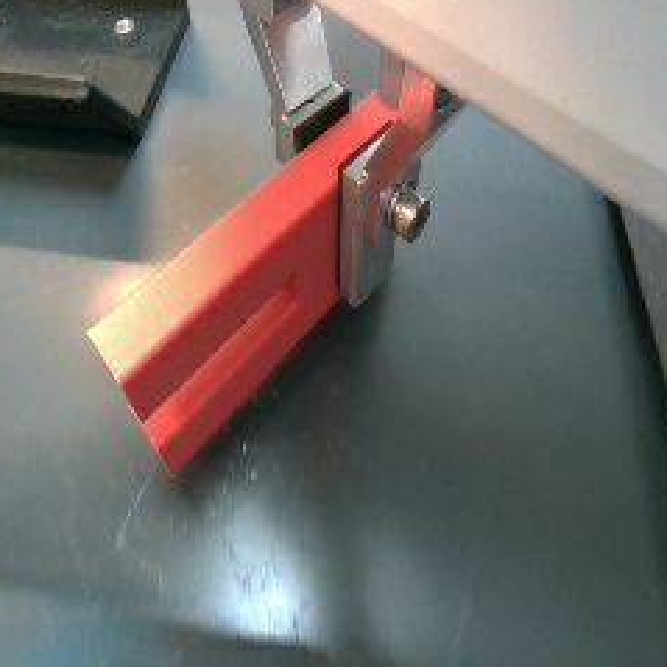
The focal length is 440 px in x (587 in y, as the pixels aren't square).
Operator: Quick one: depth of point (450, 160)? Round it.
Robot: Depth: 0.19 meters.
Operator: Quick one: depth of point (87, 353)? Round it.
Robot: Depth: 0.15 meters.
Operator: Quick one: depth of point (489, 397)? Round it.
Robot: Depth: 0.15 meters.
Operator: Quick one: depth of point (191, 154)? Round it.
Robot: Depth: 0.19 meters.
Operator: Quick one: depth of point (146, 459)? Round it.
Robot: Depth: 0.13 meters.
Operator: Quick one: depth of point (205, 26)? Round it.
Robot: Depth: 0.24 meters.
